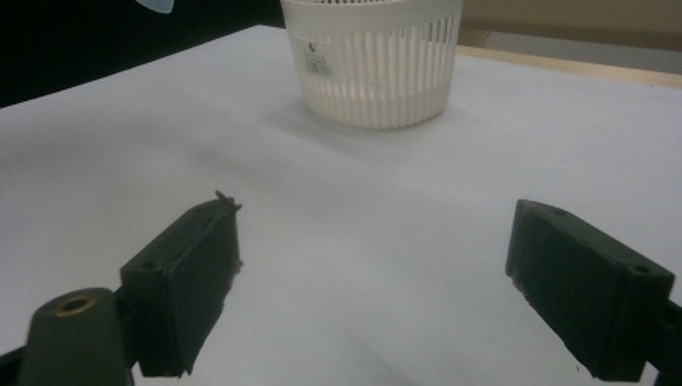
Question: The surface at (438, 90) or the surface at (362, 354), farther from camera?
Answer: Farther: the surface at (438, 90)

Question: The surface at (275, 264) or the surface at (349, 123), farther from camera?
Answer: Looks like the surface at (349, 123).

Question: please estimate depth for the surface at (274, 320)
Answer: 17.0 centimeters, roughly.

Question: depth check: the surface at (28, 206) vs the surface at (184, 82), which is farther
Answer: It's the surface at (184, 82).

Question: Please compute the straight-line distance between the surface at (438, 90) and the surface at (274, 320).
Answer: Around 22.0 centimeters, point to point.

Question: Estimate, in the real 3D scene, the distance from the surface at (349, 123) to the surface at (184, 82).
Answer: My estimate is 24.2 centimeters.

